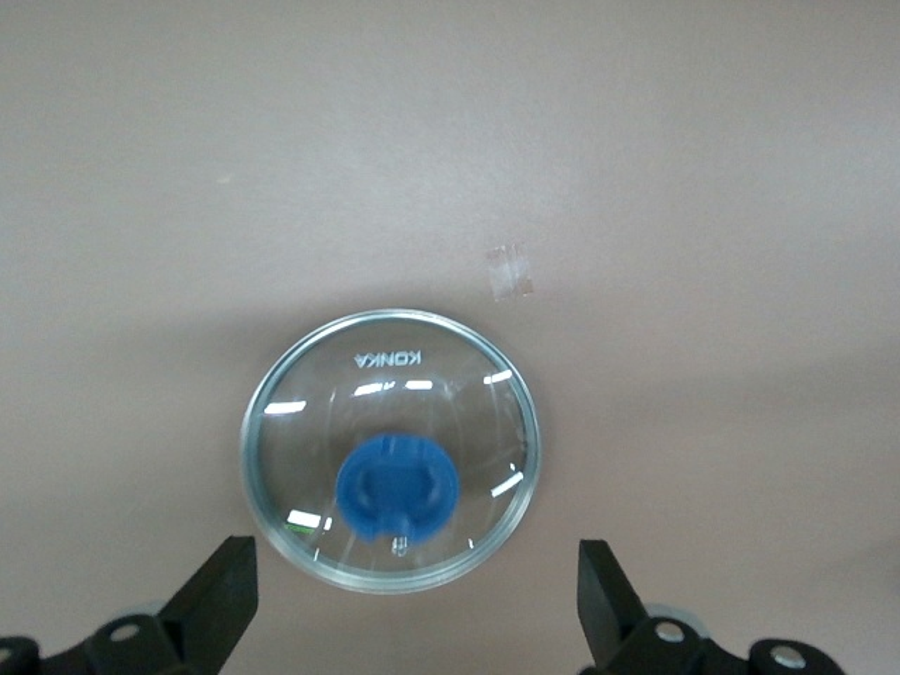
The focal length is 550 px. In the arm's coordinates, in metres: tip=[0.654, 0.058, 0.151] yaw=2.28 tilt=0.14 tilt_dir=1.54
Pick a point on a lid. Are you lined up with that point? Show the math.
Lid: at (391, 449)
Spot straight below the gripper: (407, 400)
Gap right in the picture ≈ -0.010 m
Gap up in the picture ≈ -0.014 m
Picture right, in the arm's axes = (cos(yaw), sin(yaw)) = (cos(2.28), sin(2.28)) = (-0.651, 0.759)
Picture up, in the arm's axes = (-sin(yaw), cos(yaw)) = (-0.759, -0.651)
Move = gap right × picture right + gap up × picture up = -0.010 × (-0.651, 0.759) + (-0.014) × (-0.759, -0.651) = (0.017, 0.002) m
Target = tip + move = (0.654, 0.058) + (0.017, 0.002) = (0.671, 0.060) m
Length of the move = √(0.017² + 0.002²) = 0.017 m
Lined up (within 0.02 m)? 0.017 < 0.02, so yes
